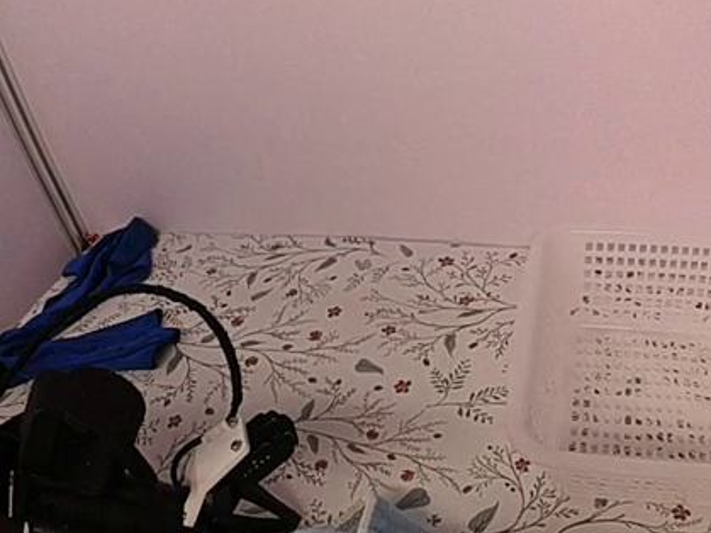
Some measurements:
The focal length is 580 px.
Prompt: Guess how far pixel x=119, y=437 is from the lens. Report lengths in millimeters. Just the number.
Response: 303

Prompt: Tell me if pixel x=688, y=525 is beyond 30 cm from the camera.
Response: Yep.

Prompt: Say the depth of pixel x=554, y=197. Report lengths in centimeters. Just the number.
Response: 62.1

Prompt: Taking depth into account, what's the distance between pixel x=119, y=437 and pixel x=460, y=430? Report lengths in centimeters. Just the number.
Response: 29.4

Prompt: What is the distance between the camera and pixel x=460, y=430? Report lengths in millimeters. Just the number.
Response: 483

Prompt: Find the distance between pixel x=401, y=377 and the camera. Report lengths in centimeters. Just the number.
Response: 54.9

